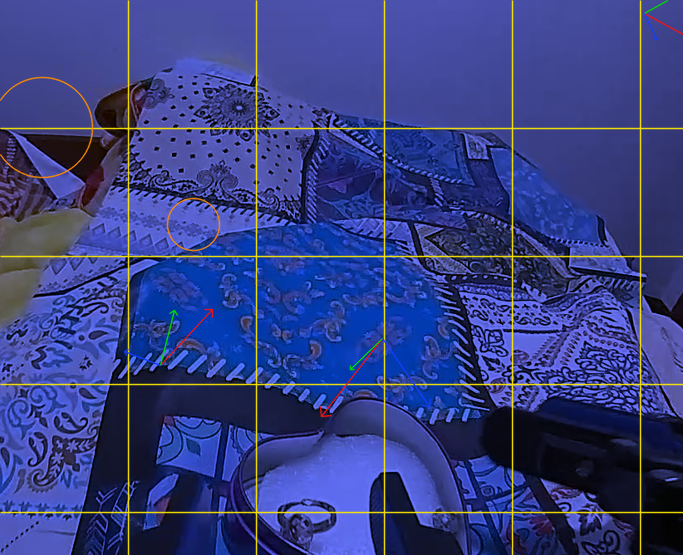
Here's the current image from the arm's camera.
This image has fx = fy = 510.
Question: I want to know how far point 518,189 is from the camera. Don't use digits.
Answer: thirty-two inches

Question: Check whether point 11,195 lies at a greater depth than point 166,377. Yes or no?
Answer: yes

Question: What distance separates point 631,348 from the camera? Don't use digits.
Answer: thirteen inches

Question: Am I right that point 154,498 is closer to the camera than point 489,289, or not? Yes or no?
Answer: yes

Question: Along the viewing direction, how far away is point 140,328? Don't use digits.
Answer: ten inches

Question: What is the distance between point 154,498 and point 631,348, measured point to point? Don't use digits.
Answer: thirteen inches

